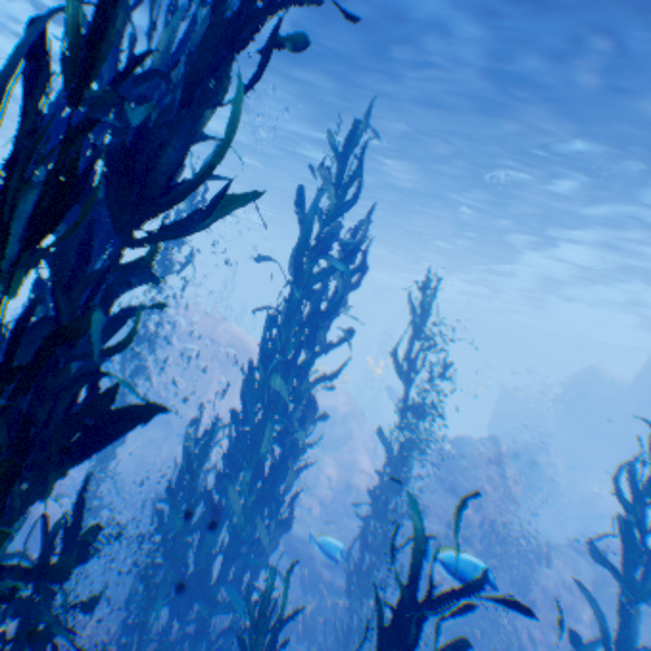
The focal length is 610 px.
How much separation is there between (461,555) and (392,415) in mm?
56920

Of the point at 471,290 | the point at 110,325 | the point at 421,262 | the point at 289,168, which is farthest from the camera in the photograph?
the point at 471,290

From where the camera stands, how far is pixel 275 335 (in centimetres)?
825

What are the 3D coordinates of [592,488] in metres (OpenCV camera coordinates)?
(10.96, 6.42, 28.58)

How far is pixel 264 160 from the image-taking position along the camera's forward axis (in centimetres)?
2782

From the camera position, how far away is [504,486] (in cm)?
1692

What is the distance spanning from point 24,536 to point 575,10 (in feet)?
47.9

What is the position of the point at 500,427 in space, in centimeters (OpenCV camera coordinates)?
(980, 538, 3808)

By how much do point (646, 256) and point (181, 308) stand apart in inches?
741

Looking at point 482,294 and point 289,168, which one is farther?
point 482,294

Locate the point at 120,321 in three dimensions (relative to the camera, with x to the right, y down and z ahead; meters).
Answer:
(-1.19, -0.04, 3.47)

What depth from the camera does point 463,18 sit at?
11609 mm

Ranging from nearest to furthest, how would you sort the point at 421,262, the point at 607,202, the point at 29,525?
the point at 29,525 → the point at 607,202 → the point at 421,262

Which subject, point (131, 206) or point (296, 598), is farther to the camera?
point (296, 598)

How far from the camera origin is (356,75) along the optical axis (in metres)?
15.6

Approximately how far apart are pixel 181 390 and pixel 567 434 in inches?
907

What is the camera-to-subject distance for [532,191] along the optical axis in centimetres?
2155

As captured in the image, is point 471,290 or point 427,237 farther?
point 471,290

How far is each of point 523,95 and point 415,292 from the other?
54.3 m

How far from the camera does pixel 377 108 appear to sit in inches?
693

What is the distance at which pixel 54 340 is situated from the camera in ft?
8.43

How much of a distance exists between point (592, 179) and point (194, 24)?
1683cm

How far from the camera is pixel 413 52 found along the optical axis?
44.5ft
